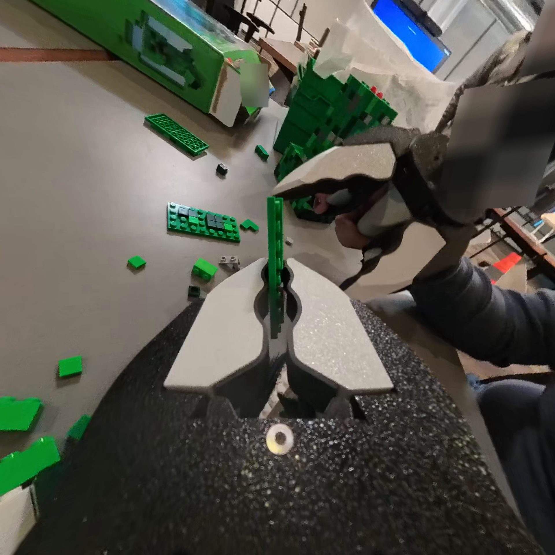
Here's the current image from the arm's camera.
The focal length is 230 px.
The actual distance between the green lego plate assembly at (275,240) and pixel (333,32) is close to 49.7 centimetres.
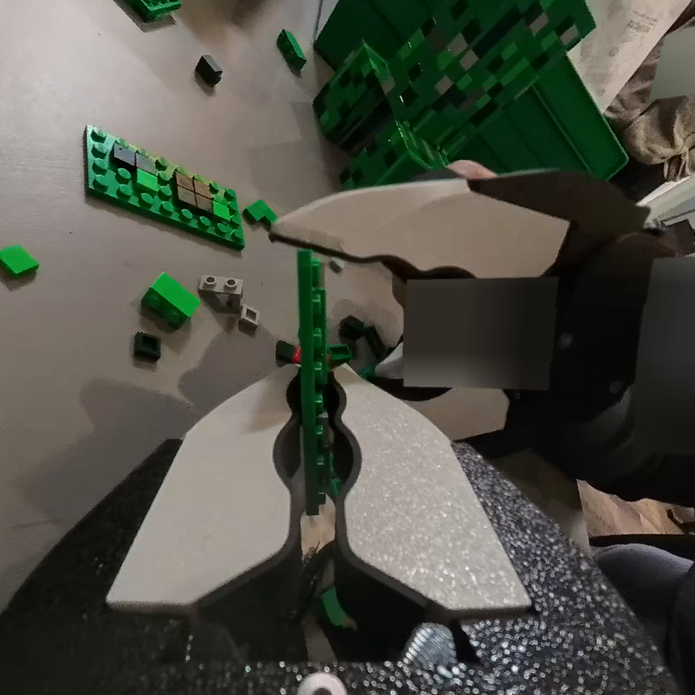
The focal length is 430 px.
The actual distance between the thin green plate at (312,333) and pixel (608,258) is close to 11.0 centimetres.
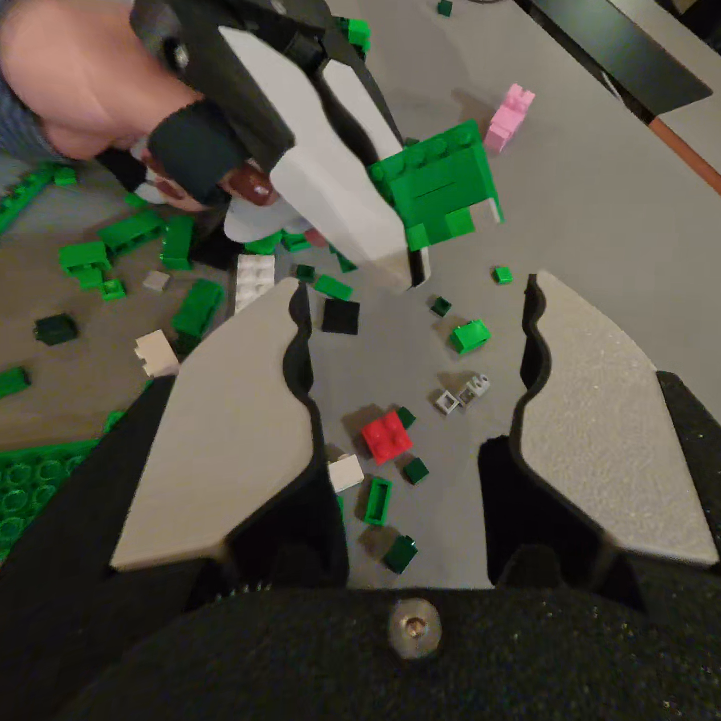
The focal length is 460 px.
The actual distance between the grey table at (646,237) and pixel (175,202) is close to 26.4 centimetres.
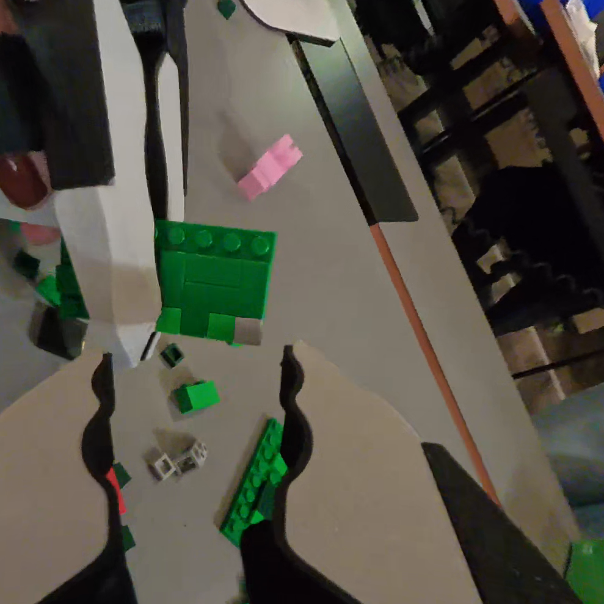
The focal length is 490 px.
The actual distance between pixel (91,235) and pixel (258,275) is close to 4.7 centimetres.
